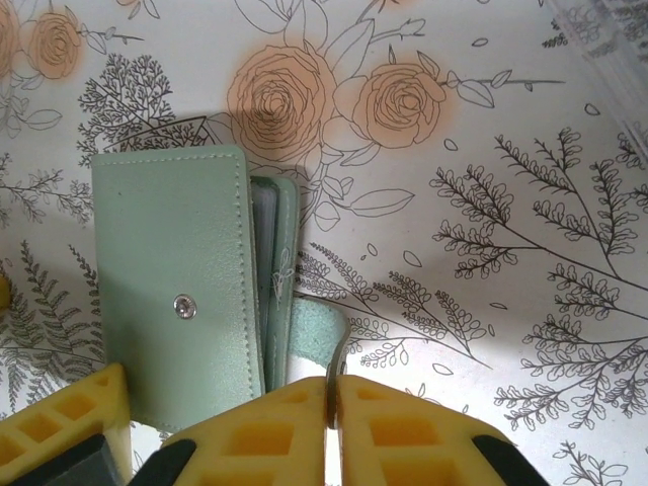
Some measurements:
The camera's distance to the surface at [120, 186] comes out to 13.4 cm.
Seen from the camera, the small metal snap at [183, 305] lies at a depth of 13.2 cm.
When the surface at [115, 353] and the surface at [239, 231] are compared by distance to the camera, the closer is the surface at [239, 231].
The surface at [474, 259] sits 12.0 cm from the camera.
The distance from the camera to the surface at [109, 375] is 14.2 cm.
